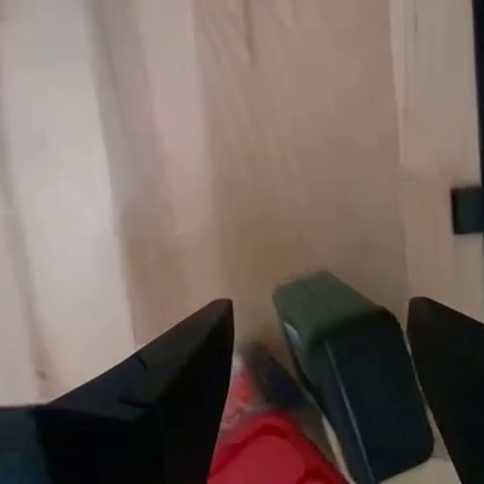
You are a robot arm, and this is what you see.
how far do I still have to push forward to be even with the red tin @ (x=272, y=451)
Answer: 11 mm.
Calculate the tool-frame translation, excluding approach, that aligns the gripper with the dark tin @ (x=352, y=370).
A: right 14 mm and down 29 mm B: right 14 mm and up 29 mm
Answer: A: right 14 mm and down 29 mm
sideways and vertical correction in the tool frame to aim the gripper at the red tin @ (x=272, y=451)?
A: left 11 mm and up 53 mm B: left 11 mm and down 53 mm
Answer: B: left 11 mm and down 53 mm
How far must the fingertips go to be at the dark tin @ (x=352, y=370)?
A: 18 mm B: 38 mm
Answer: B: 38 mm
